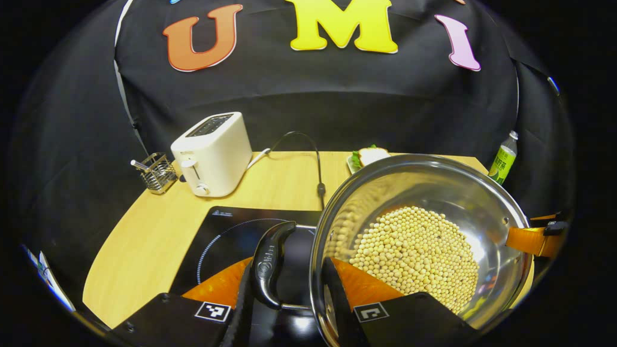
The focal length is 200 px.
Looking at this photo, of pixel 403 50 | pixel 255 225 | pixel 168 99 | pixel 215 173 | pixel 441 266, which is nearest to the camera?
pixel 441 266

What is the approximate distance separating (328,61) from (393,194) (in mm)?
488

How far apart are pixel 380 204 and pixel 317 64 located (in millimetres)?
497

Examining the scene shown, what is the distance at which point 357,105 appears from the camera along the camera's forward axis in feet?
1.821

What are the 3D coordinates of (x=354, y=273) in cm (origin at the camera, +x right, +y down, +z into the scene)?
(3.1, 7.4, 10.8)

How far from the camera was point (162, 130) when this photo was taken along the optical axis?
1.873 ft

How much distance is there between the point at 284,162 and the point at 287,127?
0.489 feet

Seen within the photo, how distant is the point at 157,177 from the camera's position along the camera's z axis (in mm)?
395

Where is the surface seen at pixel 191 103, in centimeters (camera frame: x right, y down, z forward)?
(-39.2, -27.5, 52.5)

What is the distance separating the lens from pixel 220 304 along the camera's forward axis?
0.068 m

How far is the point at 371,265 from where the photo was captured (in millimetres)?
164

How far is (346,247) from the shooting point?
0.574 ft

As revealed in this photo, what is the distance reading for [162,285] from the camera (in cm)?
20.8

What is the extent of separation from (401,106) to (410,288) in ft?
1.956

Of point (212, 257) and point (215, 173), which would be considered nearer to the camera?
point (212, 257)

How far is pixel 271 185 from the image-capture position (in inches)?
17.68

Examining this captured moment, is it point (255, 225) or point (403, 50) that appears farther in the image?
point (403, 50)

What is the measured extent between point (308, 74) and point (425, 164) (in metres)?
0.467

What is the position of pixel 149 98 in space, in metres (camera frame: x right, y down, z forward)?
(-0.588, -0.330, 0.477)

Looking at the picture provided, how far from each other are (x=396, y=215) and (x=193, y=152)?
36.8 cm

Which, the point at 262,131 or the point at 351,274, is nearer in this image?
the point at 351,274

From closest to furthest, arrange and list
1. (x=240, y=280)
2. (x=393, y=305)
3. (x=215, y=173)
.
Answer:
(x=393, y=305) → (x=240, y=280) → (x=215, y=173)

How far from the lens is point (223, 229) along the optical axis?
0.282 metres
